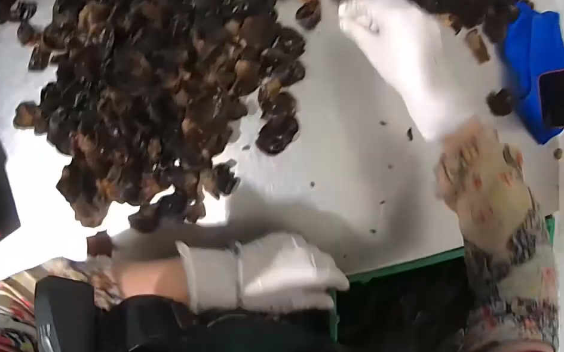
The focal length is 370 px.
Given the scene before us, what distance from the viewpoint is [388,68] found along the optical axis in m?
0.299

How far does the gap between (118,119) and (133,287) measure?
183 millimetres

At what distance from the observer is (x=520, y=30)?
0.391 m

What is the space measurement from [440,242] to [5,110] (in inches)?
23.98

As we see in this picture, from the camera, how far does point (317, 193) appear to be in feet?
1.346

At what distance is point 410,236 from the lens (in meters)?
0.464

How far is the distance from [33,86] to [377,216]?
0.451m

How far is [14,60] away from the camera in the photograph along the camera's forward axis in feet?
1.177

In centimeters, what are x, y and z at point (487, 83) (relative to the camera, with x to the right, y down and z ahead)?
(28.7, -11.4, 43.5)

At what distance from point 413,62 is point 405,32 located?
2.6 cm

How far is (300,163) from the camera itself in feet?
1.331

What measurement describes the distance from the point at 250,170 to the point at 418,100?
193 mm

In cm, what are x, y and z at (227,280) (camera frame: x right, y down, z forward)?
(-4.2, 8.5, 28.5)

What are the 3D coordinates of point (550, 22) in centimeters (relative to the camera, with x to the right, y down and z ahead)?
(40.1, -19.7, 38.7)

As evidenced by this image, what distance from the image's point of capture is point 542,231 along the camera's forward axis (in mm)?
264

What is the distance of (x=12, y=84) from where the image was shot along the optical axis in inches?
14.26

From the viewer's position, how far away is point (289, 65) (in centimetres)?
38.2
